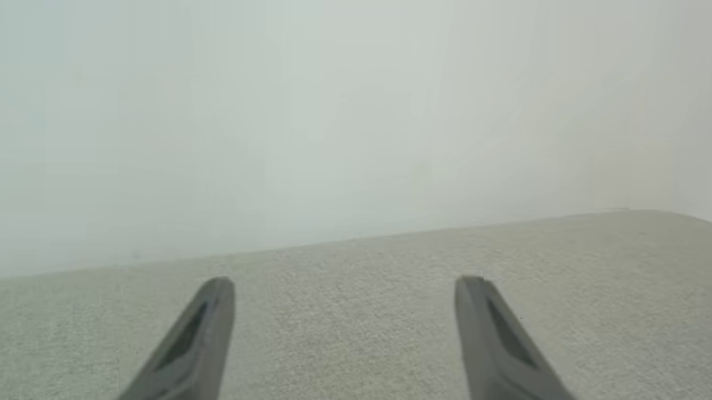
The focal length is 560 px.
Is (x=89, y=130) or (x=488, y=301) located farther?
(x=89, y=130)

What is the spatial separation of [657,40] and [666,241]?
27.4 cm

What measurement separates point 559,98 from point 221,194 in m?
0.379

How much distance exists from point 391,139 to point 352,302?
0.901 ft

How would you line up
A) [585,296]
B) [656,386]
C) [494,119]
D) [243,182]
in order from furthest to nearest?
1. [494,119]
2. [243,182]
3. [585,296]
4. [656,386]

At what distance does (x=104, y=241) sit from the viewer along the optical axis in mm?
452

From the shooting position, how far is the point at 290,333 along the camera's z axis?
0.262 meters

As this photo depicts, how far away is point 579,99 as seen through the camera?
636 mm

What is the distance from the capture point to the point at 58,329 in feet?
0.791

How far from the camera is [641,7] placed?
62.8cm

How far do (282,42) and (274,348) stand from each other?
29.4 centimetres

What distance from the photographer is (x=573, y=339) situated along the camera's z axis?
0.984ft

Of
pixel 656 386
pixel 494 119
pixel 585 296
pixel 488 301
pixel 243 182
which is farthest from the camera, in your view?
pixel 494 119

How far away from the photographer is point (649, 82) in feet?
2.215

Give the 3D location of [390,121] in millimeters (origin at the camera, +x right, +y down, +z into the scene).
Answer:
(32, -74, 538)

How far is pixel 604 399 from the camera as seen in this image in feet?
0.833

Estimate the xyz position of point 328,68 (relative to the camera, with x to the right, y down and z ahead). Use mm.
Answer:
(-25, -113, 492)

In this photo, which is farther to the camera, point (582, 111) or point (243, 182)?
point (582, 111)

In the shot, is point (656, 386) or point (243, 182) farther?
point (243, 182)

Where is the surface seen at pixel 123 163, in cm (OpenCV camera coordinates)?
(-18.6, -2.9, 43.9)

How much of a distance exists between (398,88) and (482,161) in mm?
136

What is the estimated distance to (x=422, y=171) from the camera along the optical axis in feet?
1.888

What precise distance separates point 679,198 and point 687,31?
0.230 metres
